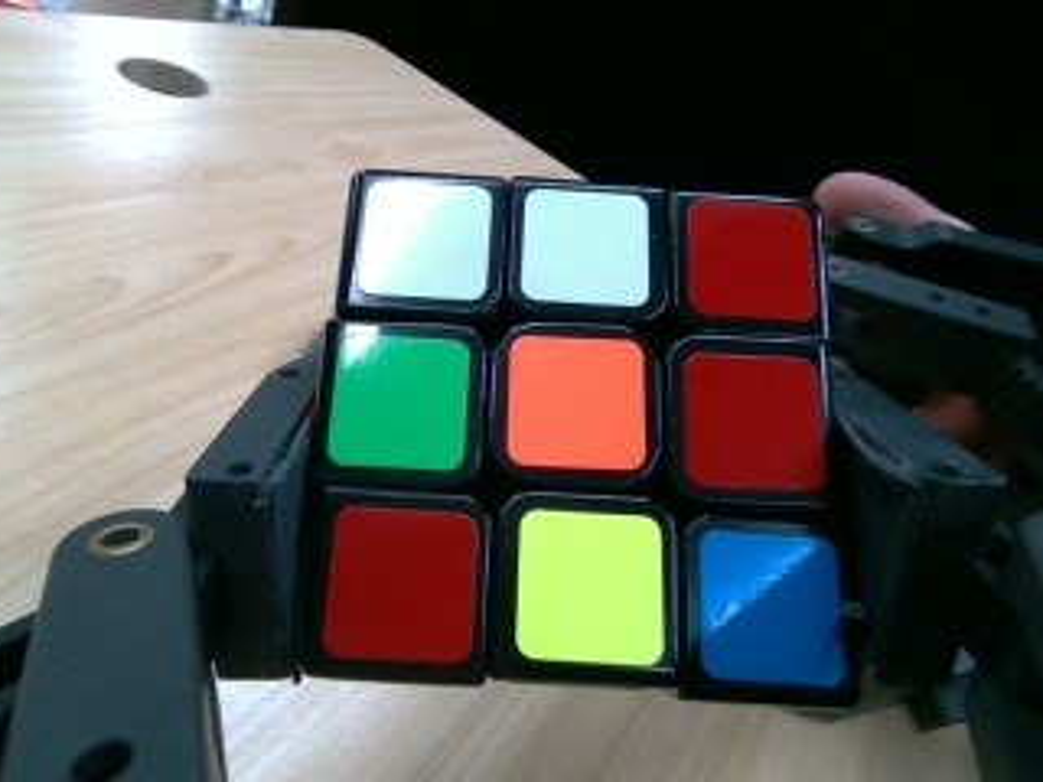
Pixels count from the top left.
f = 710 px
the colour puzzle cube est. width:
5.9cm
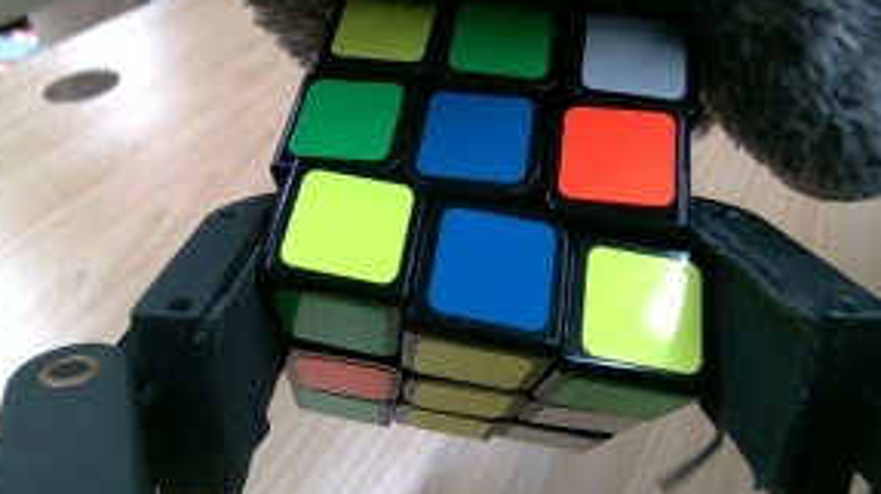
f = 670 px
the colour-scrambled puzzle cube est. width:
5.3cm
